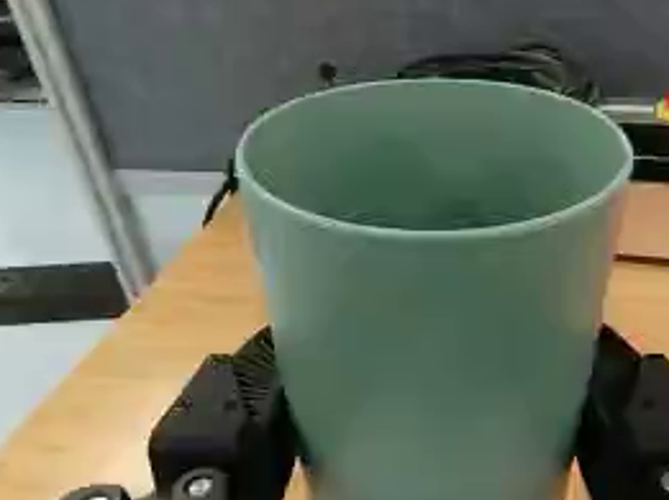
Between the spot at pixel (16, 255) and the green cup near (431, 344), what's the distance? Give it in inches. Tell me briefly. My estimate is 84.5 inches.
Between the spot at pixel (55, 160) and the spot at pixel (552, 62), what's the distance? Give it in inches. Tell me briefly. My estimate is 94.9 inches.
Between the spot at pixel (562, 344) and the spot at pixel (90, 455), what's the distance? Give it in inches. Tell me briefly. My estimate is 15.7 inches.
